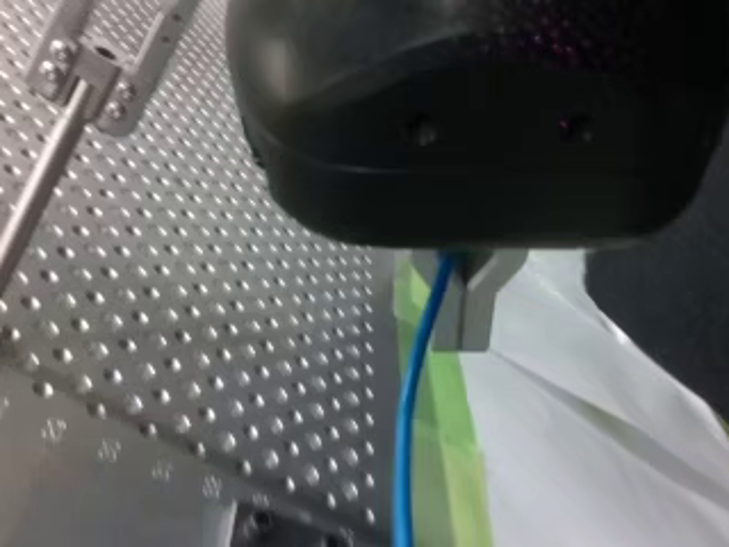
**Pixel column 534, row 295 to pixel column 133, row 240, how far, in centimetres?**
42.3

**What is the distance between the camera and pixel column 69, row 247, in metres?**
0.321

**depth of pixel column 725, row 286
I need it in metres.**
0.723

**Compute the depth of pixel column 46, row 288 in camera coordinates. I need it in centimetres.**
29.4

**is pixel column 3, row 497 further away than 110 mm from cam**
yes

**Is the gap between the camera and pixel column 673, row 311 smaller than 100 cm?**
yes

